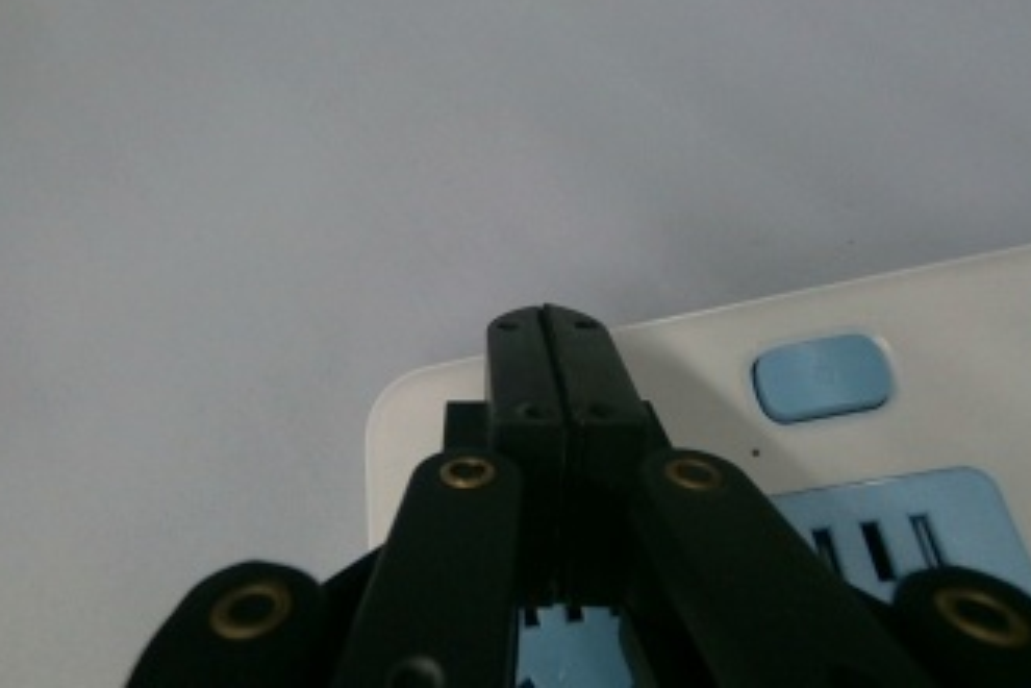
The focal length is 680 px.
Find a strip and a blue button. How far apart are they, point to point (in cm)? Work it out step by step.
Strip: pixel (938, 348), depth ≈ 9.9 cm
Blue button: pixel (823, 376), depth ≈ 10.2 cm
Difference in the image plane ≈ 1.7 cm
Depth difference = 10.2 - 9.9 = 0.3 cm
Straight-line distance = √(difference in the image plane² + depth difference²) = √(1.7² + 0.3²) = 1.7 cm
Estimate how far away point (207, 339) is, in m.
0.17
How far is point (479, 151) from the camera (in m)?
0.17
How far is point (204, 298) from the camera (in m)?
0.18
